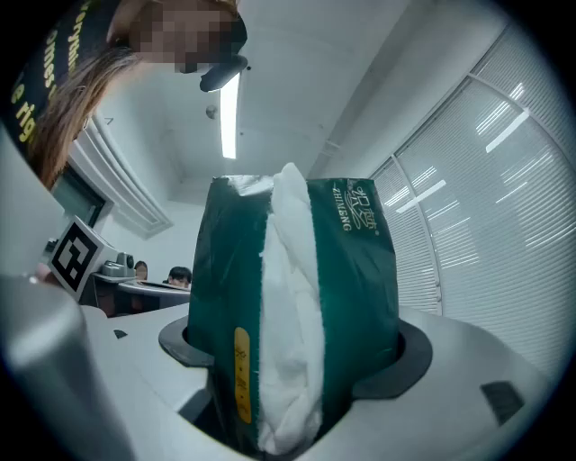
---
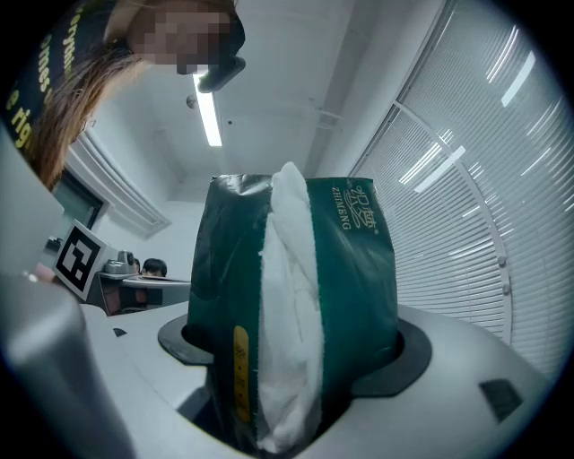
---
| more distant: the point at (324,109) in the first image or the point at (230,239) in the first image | The point at (324,109) in the first image |
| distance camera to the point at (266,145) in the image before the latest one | 2.07 metres |
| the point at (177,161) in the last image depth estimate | 2.12 metres |
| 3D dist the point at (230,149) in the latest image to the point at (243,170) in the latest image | 0.56 metres |
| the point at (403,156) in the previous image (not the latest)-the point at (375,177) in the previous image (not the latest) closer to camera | The point at (403,156) in the previous image (not the latest) |
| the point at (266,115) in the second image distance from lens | 1.61 metres |
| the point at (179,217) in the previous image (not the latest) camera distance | 2.11 metres |
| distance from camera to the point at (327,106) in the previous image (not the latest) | 1.43 metres |
